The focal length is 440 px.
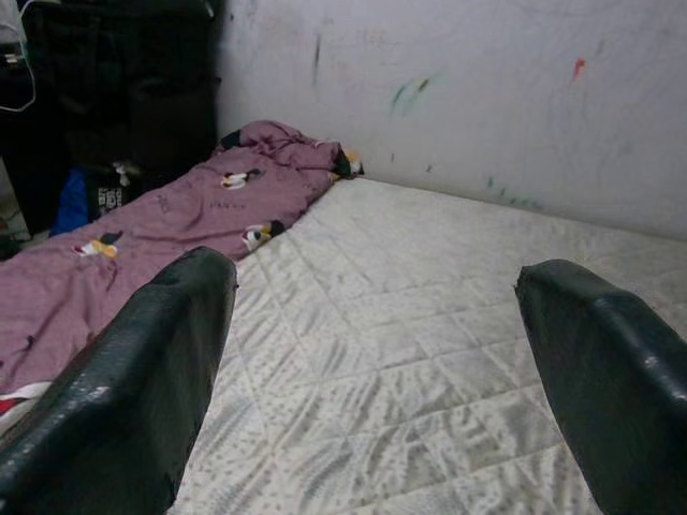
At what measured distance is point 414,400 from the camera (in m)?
0.621

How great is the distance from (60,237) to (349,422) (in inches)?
30.62

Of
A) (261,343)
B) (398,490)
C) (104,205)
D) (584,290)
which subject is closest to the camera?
(584,290)

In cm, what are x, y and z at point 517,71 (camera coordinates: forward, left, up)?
(110.6, -45.0, 46.7)

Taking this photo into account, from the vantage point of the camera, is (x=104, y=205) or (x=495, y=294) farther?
(x=104, y=205)

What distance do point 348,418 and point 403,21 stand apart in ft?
3.427

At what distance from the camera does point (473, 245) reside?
102.3cm

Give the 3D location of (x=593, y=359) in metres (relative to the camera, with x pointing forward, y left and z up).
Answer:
(0.074, -0.043, -0.018)

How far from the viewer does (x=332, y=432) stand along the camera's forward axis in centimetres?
57.0

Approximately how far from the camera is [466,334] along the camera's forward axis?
74.9cm

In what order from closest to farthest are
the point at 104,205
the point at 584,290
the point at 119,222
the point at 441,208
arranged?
the point at 584,290
the point at 119,222
the point at 441,208
the point at 104,205

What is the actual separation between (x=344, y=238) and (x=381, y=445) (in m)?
0.552

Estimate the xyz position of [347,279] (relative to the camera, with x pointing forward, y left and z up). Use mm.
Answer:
(880, -11, -51)

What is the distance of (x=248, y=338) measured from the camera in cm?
72.0

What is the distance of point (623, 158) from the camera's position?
108.2 centimetres

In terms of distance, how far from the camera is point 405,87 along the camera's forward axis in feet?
4.069

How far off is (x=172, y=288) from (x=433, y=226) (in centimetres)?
106.0

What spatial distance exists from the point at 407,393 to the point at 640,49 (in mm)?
954

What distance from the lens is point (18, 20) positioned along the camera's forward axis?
3.772 ft

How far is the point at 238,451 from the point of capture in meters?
0.542

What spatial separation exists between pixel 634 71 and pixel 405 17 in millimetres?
575

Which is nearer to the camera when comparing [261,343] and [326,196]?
[261,343]

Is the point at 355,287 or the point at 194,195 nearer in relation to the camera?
the point at 355,287
